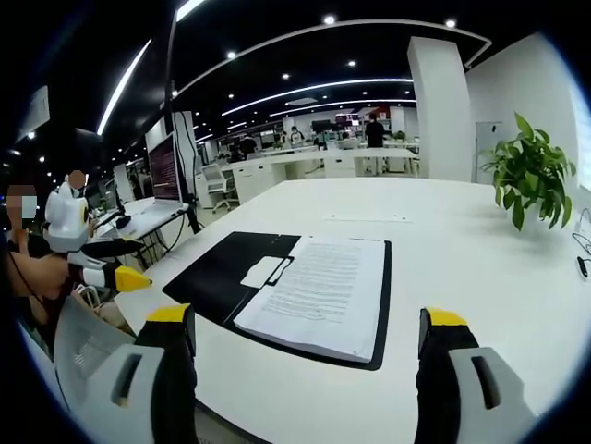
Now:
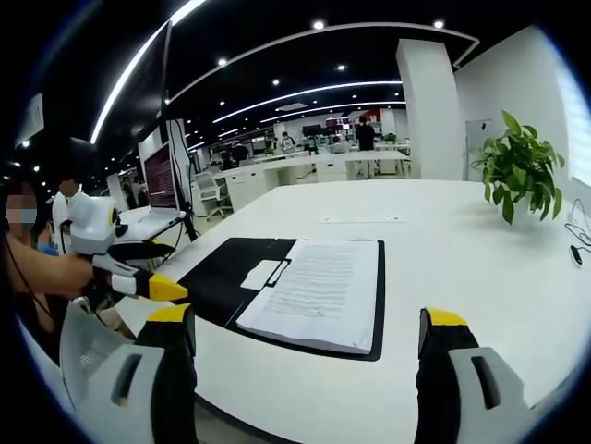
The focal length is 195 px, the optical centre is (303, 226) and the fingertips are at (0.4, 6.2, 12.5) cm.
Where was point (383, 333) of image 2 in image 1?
[386, 341]
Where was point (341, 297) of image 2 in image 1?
[344, 300]
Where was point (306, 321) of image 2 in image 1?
[306, 324]
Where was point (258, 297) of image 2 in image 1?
[257, 296]
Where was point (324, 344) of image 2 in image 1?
[324, 350]
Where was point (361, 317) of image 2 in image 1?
[364, 323]
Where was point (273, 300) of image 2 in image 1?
[273, 299]
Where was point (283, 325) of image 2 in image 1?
[283, 327]
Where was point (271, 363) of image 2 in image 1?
[270, 367]
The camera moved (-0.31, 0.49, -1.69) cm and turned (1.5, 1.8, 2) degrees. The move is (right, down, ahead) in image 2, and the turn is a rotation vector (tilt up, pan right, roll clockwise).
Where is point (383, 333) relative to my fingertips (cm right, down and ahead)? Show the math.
Match in image 1: (386, 341)
Lens distortion: too large to triangulate
Estimated depth ≈ 23.4 cm
Right of the camera ≈ 11.6 cm
Down from the camera ≈ 15.4 cm
From the fingertips = (right, down, depth) - fingertips = (11.6, 15.4, 23.4) - (0.4, 6.2, 12.5) = (11.2, 9.2, 10.9) cm
Between the fingers? no
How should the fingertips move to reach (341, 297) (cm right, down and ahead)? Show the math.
Match in image 1: (344, 300)
Lens distortion: small
With the camera's turn undone = (344, 300) rotated by (-1.5, -1.8, -2) degrees = (341, 304)
Shift in y = 304 - 297 = 7 px, too small to triangulate
Estimated depth ≈ 30.8 cm
Right of the camera ≈ 6.3 cm
Down from the camera ≈ 11.9 cm
From the fingertips = (right, down, depth) - fingertips = (6.3, 11.9, 30.8) - (0.4, 6.2, 12.5) = (5.9, 5.7, 18.3) cm
Between the fingers? no
